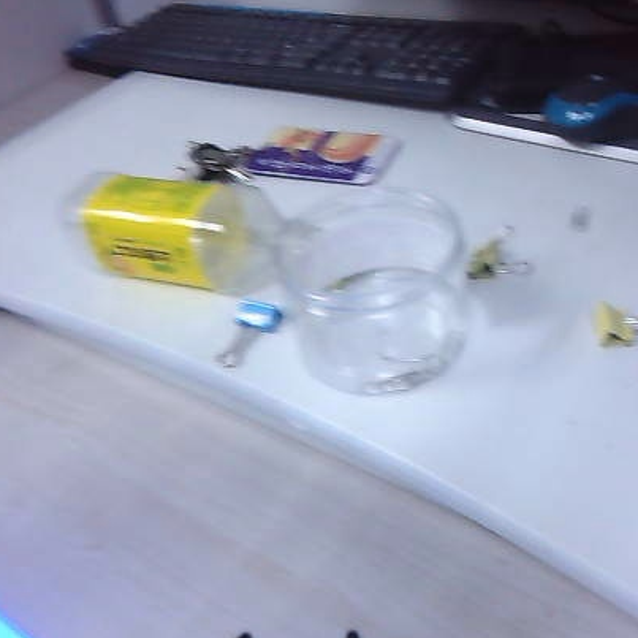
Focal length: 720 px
Operator: Between the lone blue clip and the yellow-labelled bottle at column 159, row 228, which has the larger pixel column number, counting from the image's left edge: the lone blue clip or the yellow-labelled bottle at column 159, row 228?
Robot: the lone blue clip
Operator: If you stood beside the camera facing the same way as the lens, which side is the yellow-labelled bottle at column 159, row 228 on, right or left?
Robot: left
